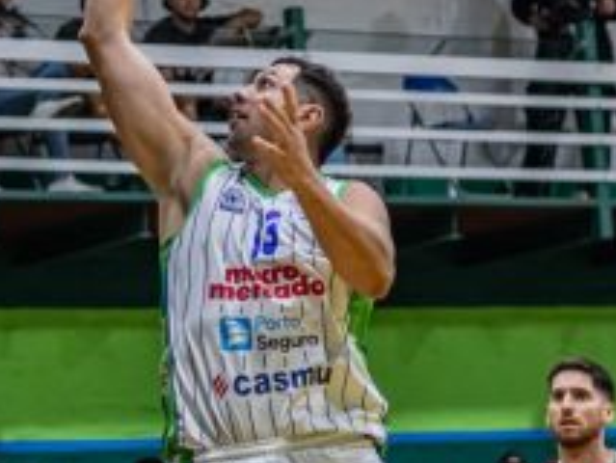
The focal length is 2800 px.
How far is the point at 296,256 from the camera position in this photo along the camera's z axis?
26.9 ft

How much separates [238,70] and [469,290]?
140 inches

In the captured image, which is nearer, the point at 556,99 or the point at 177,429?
the point at 177,429

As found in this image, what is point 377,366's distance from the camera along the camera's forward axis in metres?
21.9

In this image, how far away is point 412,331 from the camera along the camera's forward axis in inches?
872

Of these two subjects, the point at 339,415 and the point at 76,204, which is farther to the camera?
the point at 76,204

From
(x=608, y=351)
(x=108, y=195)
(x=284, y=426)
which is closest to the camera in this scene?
(x=284, y=426)

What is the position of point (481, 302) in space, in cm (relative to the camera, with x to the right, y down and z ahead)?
(138, 56, 2241)

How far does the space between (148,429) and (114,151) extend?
86.9 inches

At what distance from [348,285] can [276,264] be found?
219 millimetres

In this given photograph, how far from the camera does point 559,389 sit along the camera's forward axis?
38.4 feet

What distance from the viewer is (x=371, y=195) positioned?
8.23m

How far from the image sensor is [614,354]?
22956mm

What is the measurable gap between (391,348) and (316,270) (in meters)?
13.8

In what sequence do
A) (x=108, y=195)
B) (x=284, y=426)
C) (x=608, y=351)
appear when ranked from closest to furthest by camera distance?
(x=284, y=426)
(x=108, y=195)
(x=608, y=351)

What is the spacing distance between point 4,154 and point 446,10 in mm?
5296

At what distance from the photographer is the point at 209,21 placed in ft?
66.1

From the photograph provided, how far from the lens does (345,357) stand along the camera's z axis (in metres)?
8.27

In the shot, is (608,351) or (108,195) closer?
(108,195)

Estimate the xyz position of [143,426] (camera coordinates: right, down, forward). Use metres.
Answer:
(-1.23, 1.45, 20.92)

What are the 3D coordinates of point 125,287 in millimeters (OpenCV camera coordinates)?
(-1352, 419, 20823)

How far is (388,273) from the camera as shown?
25.9ft

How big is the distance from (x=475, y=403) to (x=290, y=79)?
554 inches
